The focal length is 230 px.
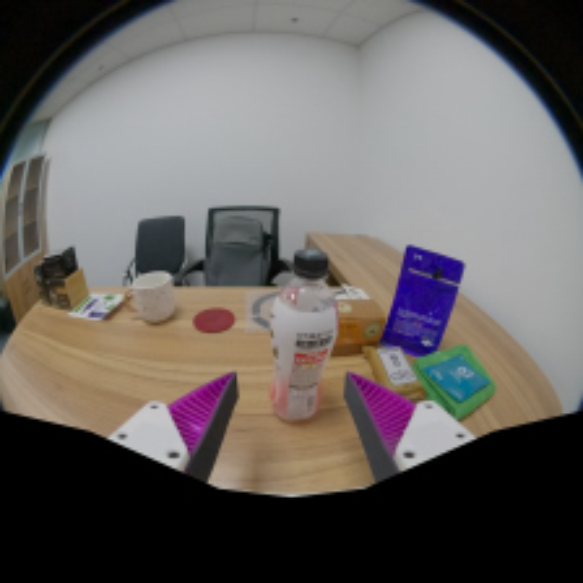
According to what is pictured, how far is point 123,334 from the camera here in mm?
371

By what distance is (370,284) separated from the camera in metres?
0.678

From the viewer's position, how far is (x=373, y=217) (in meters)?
1.410

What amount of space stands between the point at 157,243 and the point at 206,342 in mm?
1210

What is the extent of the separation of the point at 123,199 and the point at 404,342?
78.45 inches

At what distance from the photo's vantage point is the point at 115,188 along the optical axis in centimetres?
126.1

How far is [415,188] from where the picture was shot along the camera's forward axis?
95.3 cm

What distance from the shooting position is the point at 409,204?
102.2 centimetres

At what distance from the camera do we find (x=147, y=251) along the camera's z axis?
127.2 cm

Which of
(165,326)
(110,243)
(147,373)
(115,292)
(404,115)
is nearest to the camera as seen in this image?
(147,373)

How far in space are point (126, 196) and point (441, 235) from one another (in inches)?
82.36

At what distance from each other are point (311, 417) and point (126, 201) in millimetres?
1924

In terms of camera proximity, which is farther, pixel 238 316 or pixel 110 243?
pixel 110 243

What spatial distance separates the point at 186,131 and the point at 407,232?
1.632 metres

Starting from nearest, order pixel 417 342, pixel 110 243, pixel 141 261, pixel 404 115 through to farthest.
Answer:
pixel 417 342 < pixel 404 115 < pixel 141 261 < pixel 110 243

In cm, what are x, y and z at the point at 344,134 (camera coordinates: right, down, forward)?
(39.7, -117.6, 137.6)

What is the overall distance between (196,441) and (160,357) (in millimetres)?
323

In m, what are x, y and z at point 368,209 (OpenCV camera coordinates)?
(0.537, -0.573, 1.471)

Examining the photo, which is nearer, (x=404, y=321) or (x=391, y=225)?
(x=404, y=321)

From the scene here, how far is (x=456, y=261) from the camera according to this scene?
31.2cm

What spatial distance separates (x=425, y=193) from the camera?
88.7 cm

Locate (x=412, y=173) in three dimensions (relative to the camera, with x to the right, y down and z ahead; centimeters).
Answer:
(62.8, -61.3, 94.5)
